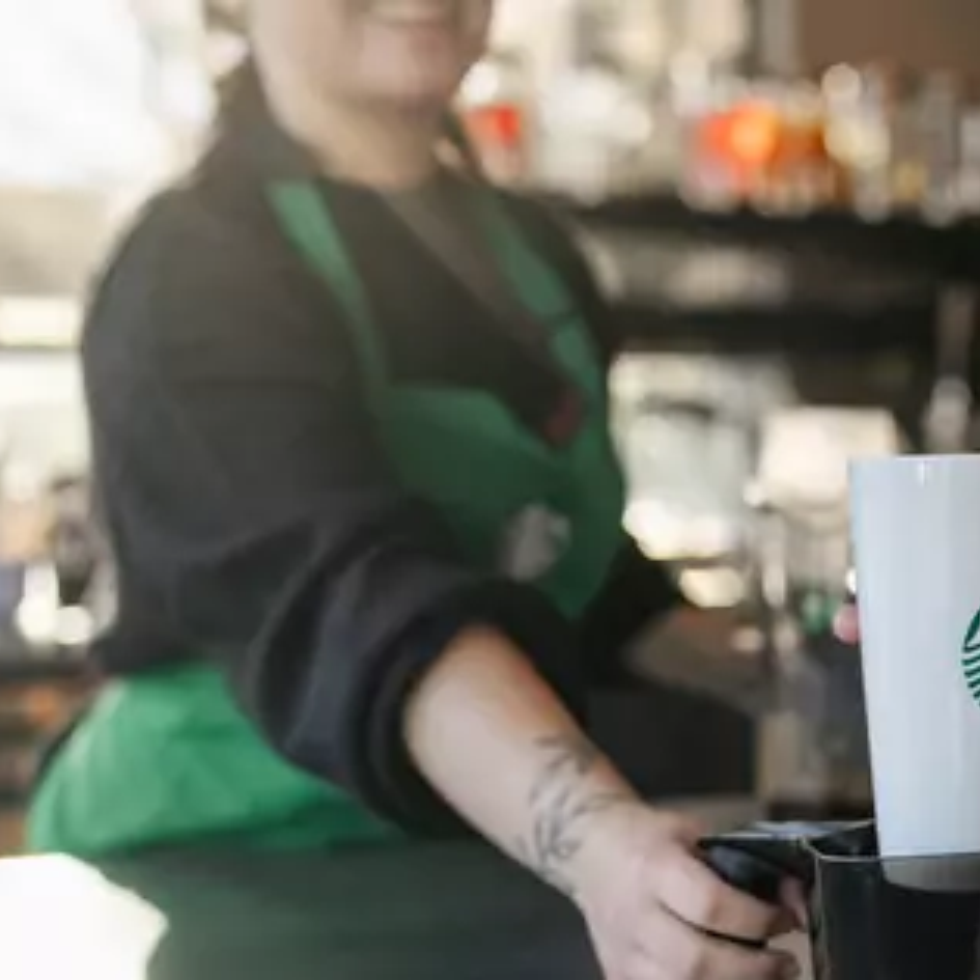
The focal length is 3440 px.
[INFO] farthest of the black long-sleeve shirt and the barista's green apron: the barista's green apron
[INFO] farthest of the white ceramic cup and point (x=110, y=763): point (x=110, y=763)
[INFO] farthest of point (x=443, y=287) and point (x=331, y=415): point (x=443, y=287)
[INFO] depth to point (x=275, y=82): 2.26 m
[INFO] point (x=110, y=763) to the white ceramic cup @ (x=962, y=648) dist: 0.94 m
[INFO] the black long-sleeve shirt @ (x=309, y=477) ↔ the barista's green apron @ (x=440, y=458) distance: 0.32 m
